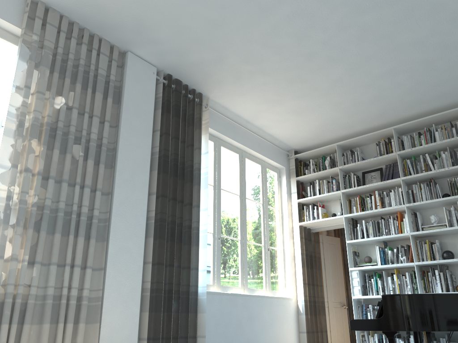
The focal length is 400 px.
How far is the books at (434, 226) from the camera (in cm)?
499.4
